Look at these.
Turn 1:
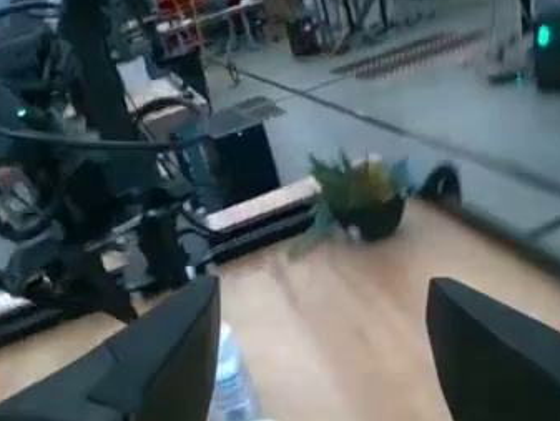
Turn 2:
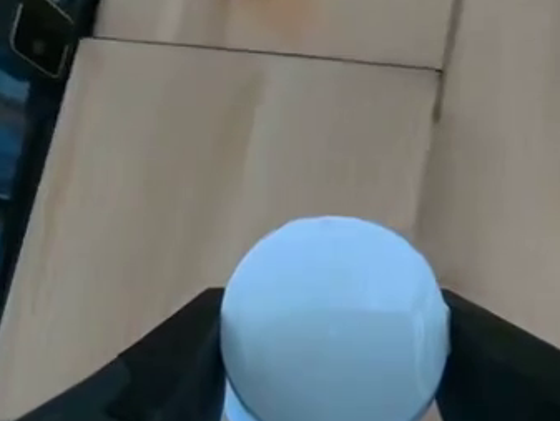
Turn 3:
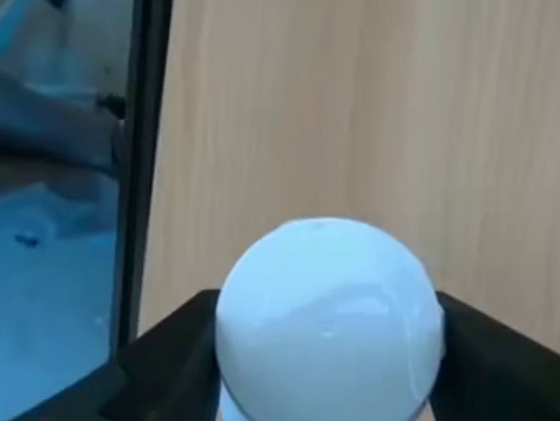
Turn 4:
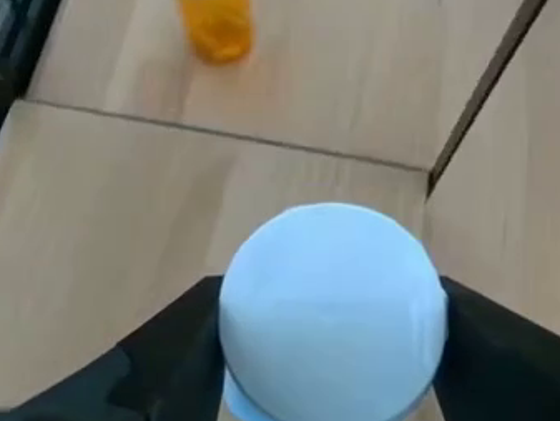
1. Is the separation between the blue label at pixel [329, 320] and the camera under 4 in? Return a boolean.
true
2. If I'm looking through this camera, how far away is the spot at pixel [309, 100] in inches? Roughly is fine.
roughly 12 in
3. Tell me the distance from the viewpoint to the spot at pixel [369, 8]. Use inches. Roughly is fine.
roughly 13 in
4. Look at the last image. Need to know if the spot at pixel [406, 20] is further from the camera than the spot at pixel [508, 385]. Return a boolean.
true
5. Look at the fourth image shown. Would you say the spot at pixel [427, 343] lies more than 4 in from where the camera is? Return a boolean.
false
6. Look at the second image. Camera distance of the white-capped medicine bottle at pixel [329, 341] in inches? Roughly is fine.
roughly 3 in
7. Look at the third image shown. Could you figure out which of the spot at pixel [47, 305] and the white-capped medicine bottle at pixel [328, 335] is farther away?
the spot at pixel [47, 305]
